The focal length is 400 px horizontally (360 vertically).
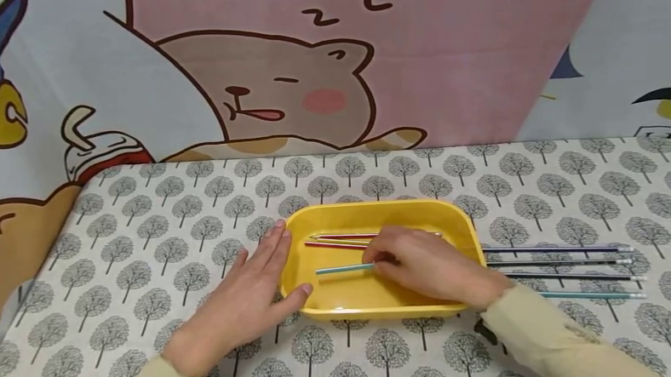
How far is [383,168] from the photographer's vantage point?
0.67 m

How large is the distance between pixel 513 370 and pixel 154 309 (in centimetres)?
44.6

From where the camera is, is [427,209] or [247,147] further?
[247,147]

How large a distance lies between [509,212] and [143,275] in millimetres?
542

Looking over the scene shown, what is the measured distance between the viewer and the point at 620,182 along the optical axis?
2.079 ft

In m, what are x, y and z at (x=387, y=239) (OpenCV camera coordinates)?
(0.059, 0.065, 0.476)

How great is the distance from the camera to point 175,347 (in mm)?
395

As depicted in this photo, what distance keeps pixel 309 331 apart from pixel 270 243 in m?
0.13

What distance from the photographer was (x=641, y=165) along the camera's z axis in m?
0.65

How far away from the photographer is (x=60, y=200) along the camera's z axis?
2.002 ft

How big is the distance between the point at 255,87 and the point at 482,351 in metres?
0.47

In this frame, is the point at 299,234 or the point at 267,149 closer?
the point at 299,234

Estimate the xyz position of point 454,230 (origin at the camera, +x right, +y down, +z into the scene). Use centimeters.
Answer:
(15.7, 6.1, 54.6)

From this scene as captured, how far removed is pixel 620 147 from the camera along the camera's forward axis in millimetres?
676

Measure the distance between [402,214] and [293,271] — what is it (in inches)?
6.86

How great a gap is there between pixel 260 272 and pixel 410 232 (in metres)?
0.18

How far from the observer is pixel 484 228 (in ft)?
1.94

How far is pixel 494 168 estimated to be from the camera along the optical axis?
2.178 feet

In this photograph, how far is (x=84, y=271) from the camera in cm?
57.9

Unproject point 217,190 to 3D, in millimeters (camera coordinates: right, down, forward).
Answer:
(-200, 4, 668)
